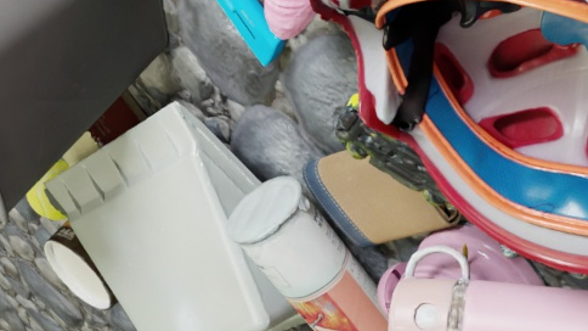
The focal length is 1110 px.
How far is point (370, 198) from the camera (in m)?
0.850
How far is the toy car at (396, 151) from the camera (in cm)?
71.2
